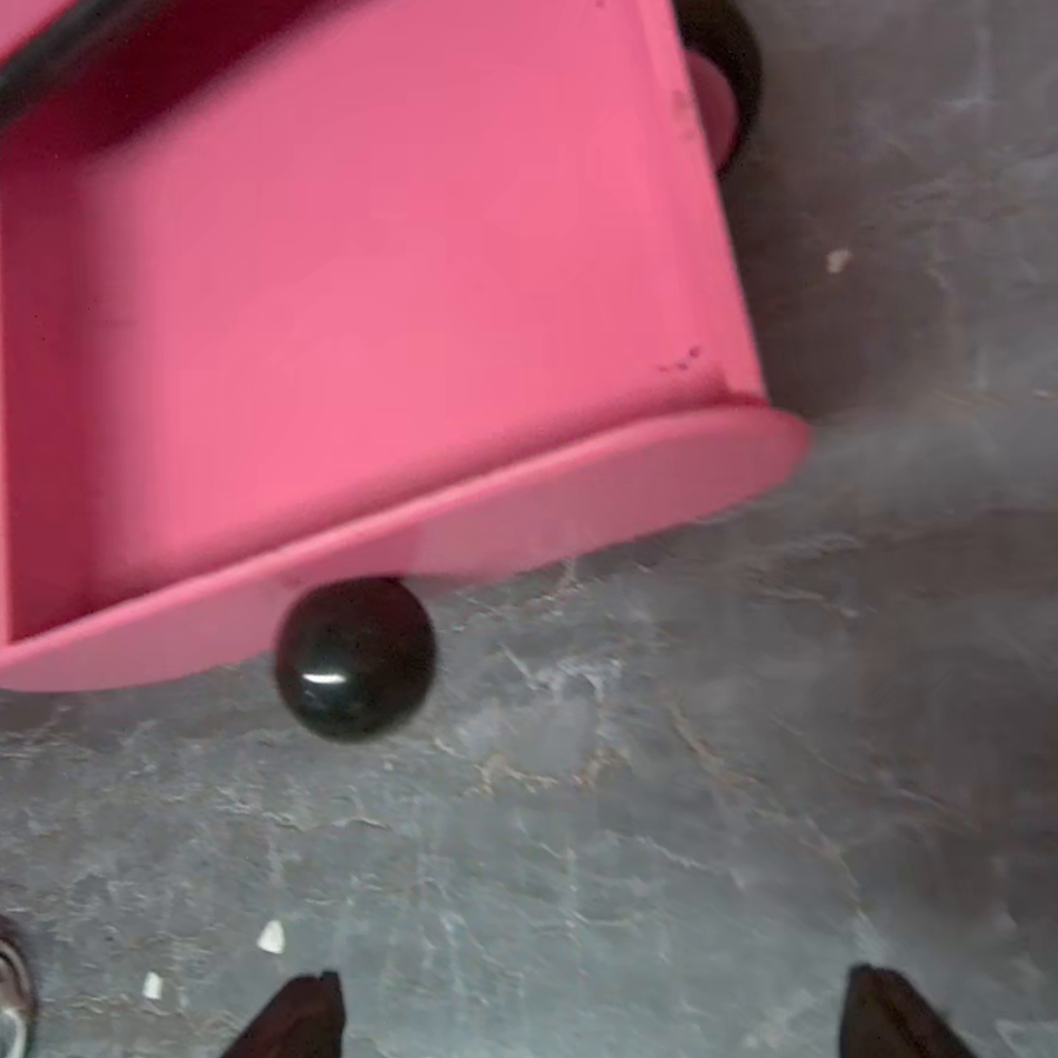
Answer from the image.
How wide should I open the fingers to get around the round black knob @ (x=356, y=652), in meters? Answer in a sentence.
The width across the round black knob @ (x=356, y=652) works out to 0.028 m.
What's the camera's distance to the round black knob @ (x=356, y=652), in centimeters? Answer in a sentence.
The estimated depth of the round black knob @ (x=356, y=652) from the camera is 14.1 cm.
